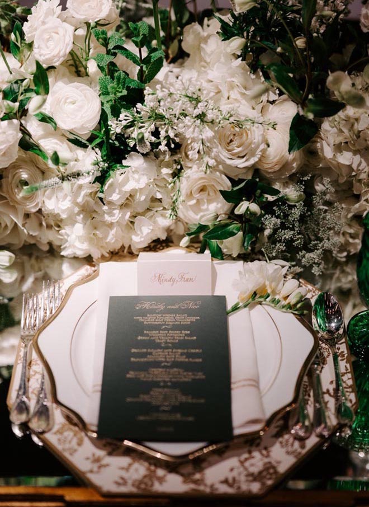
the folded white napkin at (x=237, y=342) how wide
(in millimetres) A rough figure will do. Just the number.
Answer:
182
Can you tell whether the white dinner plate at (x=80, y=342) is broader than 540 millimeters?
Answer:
no
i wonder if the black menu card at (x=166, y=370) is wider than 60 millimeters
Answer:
yes
